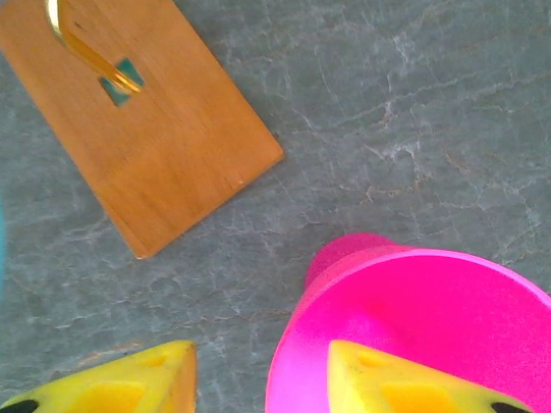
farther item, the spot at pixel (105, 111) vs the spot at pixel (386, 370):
the spot at pixel (105, 111)
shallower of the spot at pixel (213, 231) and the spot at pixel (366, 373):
the spot at pixel (366, 373)
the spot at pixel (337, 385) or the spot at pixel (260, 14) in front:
the spot at pixel (337, 385)
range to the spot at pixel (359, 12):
27.1 centimetres
